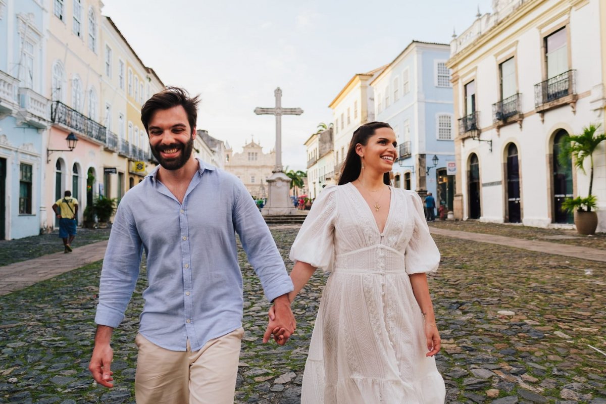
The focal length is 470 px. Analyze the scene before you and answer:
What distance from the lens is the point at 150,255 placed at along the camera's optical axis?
1969mm

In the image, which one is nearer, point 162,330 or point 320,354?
point 162,330

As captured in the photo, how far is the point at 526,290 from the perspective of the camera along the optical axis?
20.0 feet

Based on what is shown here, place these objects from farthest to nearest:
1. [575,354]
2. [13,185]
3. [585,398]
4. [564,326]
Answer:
[13,185], [564,326], [575,354], [585,398]

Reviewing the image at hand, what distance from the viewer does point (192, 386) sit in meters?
1.79

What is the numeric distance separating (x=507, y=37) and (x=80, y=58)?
60.2 ft

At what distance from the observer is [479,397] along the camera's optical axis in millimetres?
2930

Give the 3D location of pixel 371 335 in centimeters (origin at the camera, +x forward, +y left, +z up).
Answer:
(221, -32, -62)

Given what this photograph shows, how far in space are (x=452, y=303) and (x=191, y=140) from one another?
4276mm

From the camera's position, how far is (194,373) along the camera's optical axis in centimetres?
181

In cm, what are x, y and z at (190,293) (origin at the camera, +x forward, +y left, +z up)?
(188, 45, -36)

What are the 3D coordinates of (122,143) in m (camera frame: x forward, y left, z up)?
(27.66, 10.54, 3.44)

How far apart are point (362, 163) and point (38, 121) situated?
55.4ft

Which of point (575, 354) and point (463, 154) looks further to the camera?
point (463, 154)

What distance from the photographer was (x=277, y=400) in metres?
2.98

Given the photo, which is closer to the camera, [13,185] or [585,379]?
[585,379]

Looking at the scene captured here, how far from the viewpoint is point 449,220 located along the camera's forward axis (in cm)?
2480

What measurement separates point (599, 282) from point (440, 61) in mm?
25743

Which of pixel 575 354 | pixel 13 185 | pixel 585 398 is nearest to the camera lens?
pixel 585 398

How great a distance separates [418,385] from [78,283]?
20.9 ft

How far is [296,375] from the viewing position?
3.37m

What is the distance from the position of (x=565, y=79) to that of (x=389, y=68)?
1934 centimetres

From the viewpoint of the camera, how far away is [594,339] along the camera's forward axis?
4.04m
